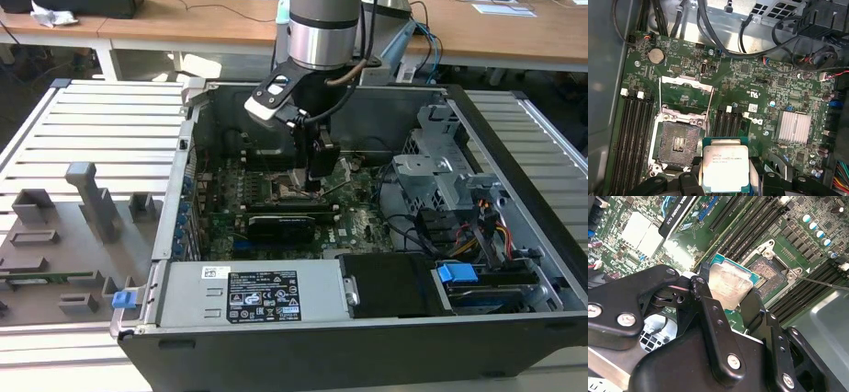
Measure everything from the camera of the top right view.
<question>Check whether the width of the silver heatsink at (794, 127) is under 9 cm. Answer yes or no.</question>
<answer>Yes.</answer>
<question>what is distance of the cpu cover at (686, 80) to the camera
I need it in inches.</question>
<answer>I'd say 8.8 in.</answer>
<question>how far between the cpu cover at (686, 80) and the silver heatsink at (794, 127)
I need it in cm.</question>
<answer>Straight line: 16.7 cm.</answer>
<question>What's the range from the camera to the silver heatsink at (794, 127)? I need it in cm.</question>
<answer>Maybe 23.0 cm.</answer>
